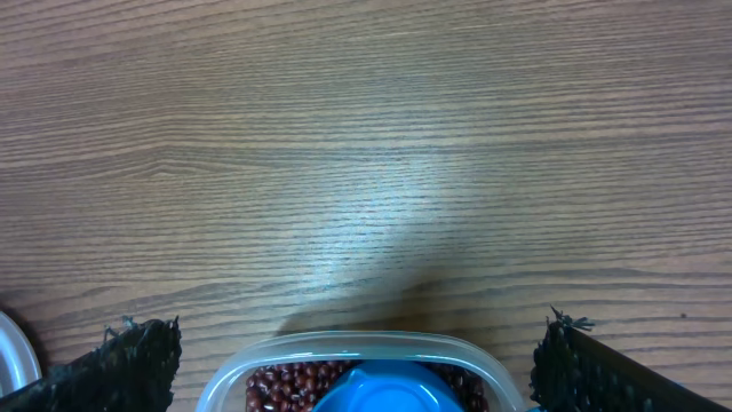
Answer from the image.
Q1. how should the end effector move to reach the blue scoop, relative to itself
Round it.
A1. Expressed in the hand's own frame, the displacement to the blue scoop is 0 inches to the right, 3 inches down and 2 inches forward.

